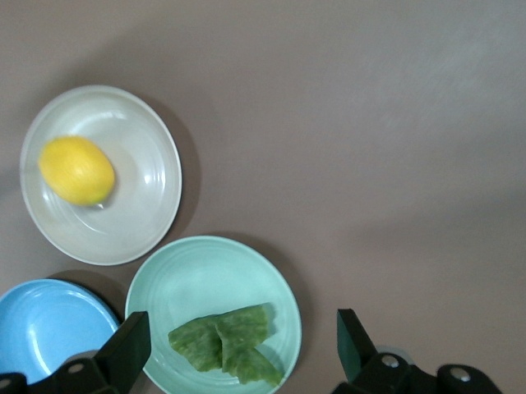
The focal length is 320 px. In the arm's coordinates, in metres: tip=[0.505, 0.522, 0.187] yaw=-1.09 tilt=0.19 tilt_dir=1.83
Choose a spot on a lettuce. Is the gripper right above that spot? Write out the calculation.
Lettuce: pixel (226, 344)
Spot straight below the gripper: (285, 241)
Error right in the image ≈ -0.061 m
Error up in the image ≈ -0.108 m
Image right, in the arm's axes = (cos(yaw), sin(yaw)) = (cos(-1.09), sin(-1.09)) = (0.462, -0.887)
Image up, in the arm's axes = (-sin(yaw), cos(yaw)) = (0.887, 0.462)
Move = error right · image right + error up · image up = -0.061 · (0.462, -0.887) + (-0.108) · (0.887, 0.462) = (-0.124, 0.004) m
New position = tip + move = (0.505, 0.522) + (-0.124, 0.004) = (0.381, 0.526) m
Length of the move = √((-0.124)² + 0.004²) = 0.124 m
Lined up (within 0.02 m)? 0.124 ≥ 0.02, so no
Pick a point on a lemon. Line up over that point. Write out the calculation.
Lemon: pixel (76, 170)
Spot straight below the gripper: (285, 241)
Error right in the image ≈ -0.203 m
Error up in the image ≈ 0.079 m
Image right, in the arm's axes = (cos(yaw), sin(yaw)) = (cos(-1.09), sin(-1.09)) = (0.462, -0.887)
Image up, in the arm's axes = (-sin(yaw), cos(yaw)) = (0.887, 0.462)
Move = error right · image right + error up · image up = -0.203 · (0.462, -0.887) + 0.079 · (0.887, 0.462) = (-0.024, 0.217) m
New position = tip + move = (0.505, 0.522) + (-0.024, 0.217) = (0.481, 0.739) m
Length of the move = √((-0.024)² + 0.217²) = 0.218 m
Already lined up (within 0.02 m)? 0.218 ≥ 0.02, so no
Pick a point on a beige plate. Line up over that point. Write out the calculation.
Beige plate: pixel (140, 204)
Spot straight below the gripper: (285, 241)
Error right in the image ≈ -0.161 m
Error up in the image ≈ 0.040 m
Image right, in the arm's axes = (cos(yaw), sin(yaw)) = (cos(-1.09), sin(-1.09)) = (0.462, -0.887)
Image up, in the arm's axes = (-sin(yaw), cos(yaw)) = (0.887, 0.462)
Move = error right · image right + error up · image up = -0.161 · (0.462, -0.887) + 0.040 · (0.887, 0.462) = (-0.039, 0.161) m
New position = tip + move = (0.505, 0.522) + (-0.039, 0.161) = (0.466, 0.683) m
Length of the move = √((-0.039)² + 0.161²) = 0.166 m
Already lined up (within 0.02 m)? 0.166 ≥ 0.02, so no
